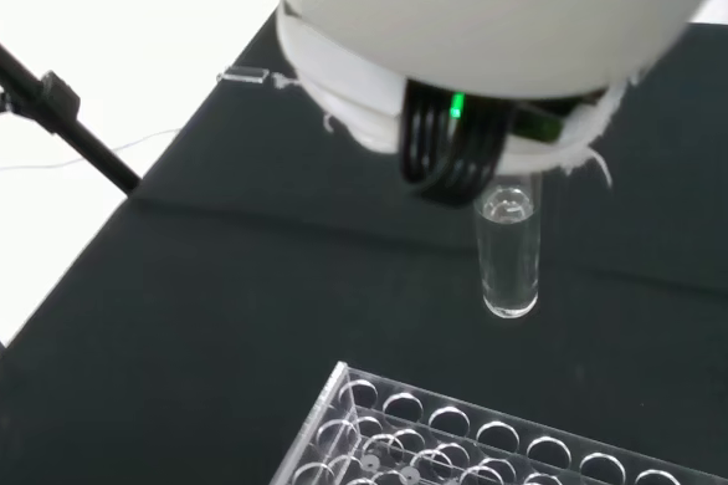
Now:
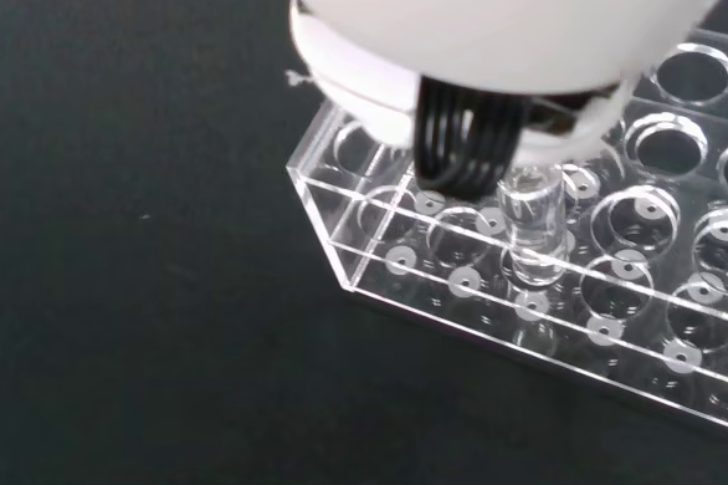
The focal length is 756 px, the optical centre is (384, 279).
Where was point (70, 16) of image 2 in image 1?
[101, 359]
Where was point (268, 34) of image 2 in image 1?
[244, 375]
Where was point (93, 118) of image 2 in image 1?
[116, 437]
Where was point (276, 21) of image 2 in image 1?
[249, 366]
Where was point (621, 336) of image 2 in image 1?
out of view
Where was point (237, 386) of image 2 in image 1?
out of view
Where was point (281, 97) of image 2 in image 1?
[251, 422]
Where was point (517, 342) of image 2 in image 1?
out of view
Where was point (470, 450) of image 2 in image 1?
out of view
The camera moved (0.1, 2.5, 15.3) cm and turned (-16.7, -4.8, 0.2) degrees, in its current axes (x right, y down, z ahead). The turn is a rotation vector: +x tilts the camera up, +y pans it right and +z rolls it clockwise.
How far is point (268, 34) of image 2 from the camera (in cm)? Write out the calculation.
Match in image 1: (244, 375)
Lens distortion: small
With the camera's turn undone = (244, 375) rotated by (16.7, 4.8, -0.2) degrees = (308, 153)
Disparity in y = 153 - 34 = 119 px
Pixels from centre = 153 - 279 = -126 px
Depth = (focal length * move down - pixels from centre * move ahead) / disparity = (756 * 2.5 - (-126) * 15.3) / 119 = (1890 - (-1927.8)) / 119 = 3817.8 / 119 = 32.1 cm
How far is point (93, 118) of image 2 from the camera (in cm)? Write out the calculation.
Match in image 1: (116, 437)
Lens distortion: small
With the camera's turn undone = (116, 437) rotated by (16.7, 4.8, -0.2) degrees = (190, 214)
Disparity in x = 190 - 93 = 97 px
Pixels from centre = 190 - 384 = -194 px
Depth = (focal length * move right - pixels from centre * move ahead) / disparity = (756 * 0.1 - (-194) * 15.3) / 97 = (75.6 - (-2968.2)) / 97 = 3043.8 / 97 = 31.4 cm
